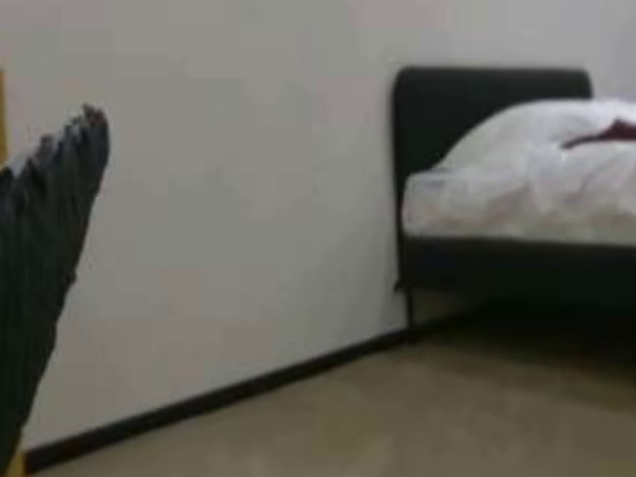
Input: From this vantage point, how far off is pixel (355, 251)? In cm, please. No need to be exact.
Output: 268 cm.
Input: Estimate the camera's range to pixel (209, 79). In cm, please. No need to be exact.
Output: 230 cm.
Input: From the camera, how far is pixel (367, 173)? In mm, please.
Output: 2721 mm.
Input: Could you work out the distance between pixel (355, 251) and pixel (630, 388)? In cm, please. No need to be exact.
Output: 99 cm.
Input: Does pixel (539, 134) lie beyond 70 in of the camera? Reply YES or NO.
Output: YES.
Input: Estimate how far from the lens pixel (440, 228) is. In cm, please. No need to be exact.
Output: 268 cm.
